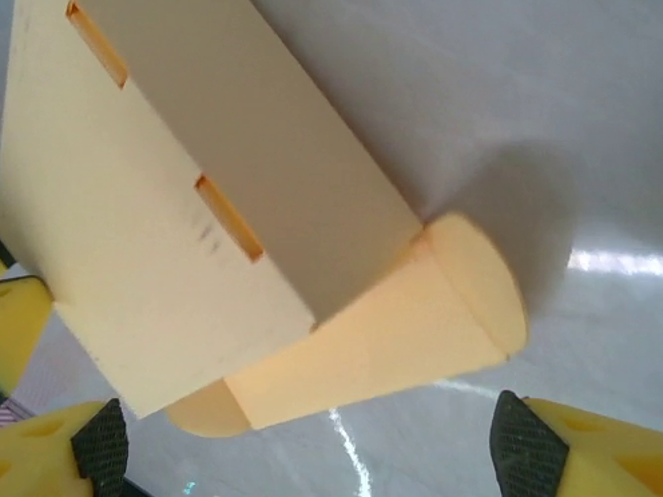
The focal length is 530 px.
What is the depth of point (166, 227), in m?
0.127
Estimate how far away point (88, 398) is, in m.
0.433
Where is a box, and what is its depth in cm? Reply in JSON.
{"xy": [162, 214], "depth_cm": 12.4}
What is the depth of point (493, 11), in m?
0.098
